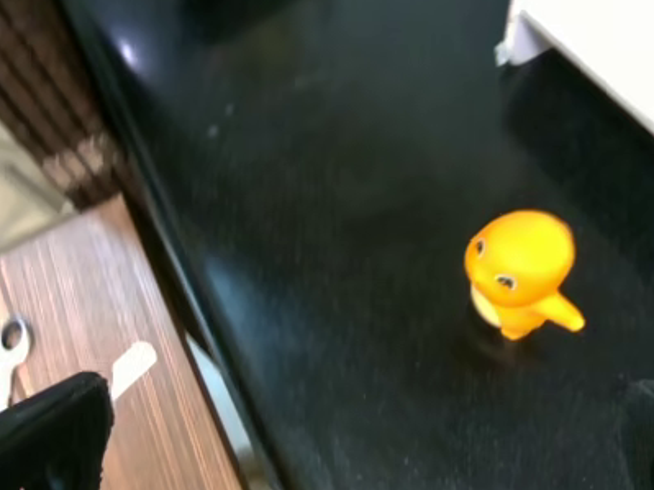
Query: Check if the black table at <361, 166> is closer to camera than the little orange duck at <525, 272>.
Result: No.
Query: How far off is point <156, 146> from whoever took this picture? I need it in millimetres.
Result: It's roughly 576 mm from the lens.
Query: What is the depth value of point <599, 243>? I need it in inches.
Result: Maybe 18.3 in.
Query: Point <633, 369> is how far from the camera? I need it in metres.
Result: 0.414 m, roughly.
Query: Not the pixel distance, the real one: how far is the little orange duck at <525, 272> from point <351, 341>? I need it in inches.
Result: My estimate is 7.2 in.
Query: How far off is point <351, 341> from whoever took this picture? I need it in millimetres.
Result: It's about 450 mm away.
